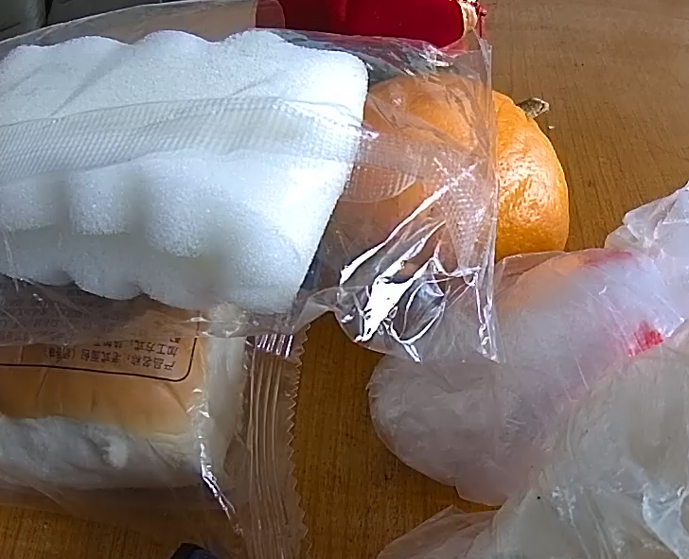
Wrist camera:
Taking depth into account, the spot at pixel <26, 73> and the spot at pixel <677, 458> are 5 in apart.
Comparing the spot at pixel <31, 103> with the spot at pixel <677, 458>, the object at greater depth is the spot at pixel <31, 103>.
Taking depth into account, the spot at pixel <60, 202> and the spot at pixel <31, 103> are 1 in apart.
The camera sees the spot at pixel <26, 73> at a depth of 4 in.
Checking the spot at pixel <60, 202> against the spot at pixel <353, 7>, the one with less depth is the spot at pixel <60, 202>.
Measured from the camera, the spot at pixel <644, 263> is 4 in away.
The spot at pixel <179, 68> is at a depth of 4 in.
